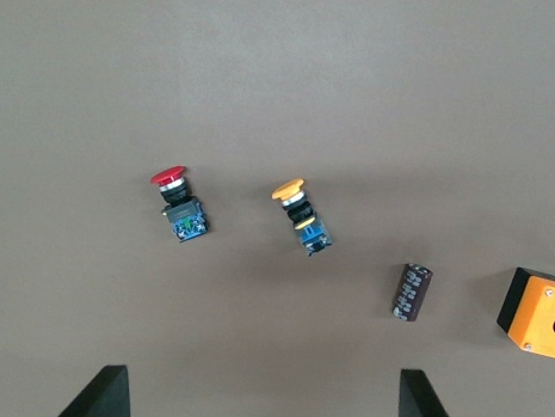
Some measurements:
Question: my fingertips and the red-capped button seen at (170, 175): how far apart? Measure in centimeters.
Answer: Around 36.2 centimeters, I'd say.

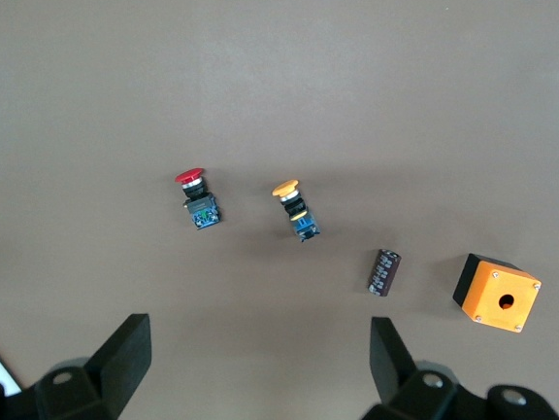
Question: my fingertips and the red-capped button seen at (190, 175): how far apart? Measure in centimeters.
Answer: Around 36.3 centimeters, I'd say.

